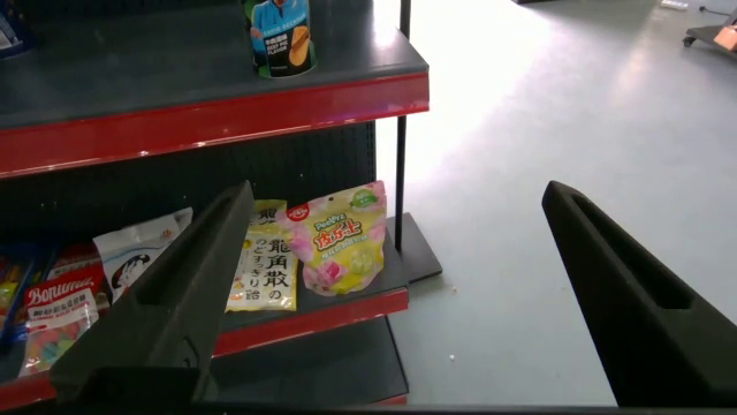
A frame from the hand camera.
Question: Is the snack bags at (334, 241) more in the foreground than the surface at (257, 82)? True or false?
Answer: false

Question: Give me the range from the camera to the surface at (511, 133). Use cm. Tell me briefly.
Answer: The surface at (511, 133) is at a depth of 215.6 centimetres.

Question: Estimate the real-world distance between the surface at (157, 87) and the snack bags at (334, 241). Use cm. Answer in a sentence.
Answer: A string stretched from the surface at (157, 87) to the snack bags at (334, 241) would measure 35.0 centimetres.

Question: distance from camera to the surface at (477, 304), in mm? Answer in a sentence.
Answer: From the lens, the surface at (477, 304) is about 1385 millimetres away.

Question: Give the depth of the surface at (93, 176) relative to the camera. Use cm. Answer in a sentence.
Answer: In camera coordinates, the surface at (93, 176) has a depth of 73.8 centimetres.

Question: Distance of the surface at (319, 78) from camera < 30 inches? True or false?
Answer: true

